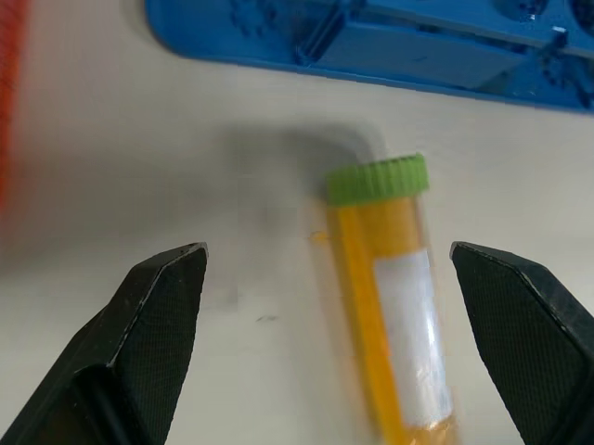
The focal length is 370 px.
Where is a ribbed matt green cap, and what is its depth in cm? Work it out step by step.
Pixel: (399, 176)
Endpoints: (328, 190), (427, 172)
Apparent size = √((427 − 328)² + (190 − 172)²) = 101 px
Real size ≈ 3.4 cm
Depth = focal length × real size ÷ apparent size = 370 × 3.4 ÷ 101 = 12.5 cm
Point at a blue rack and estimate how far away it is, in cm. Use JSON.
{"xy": [518, 51], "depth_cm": 12.4}
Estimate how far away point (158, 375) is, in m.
0.069
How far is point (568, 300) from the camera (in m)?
0.066
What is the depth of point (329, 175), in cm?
12.9
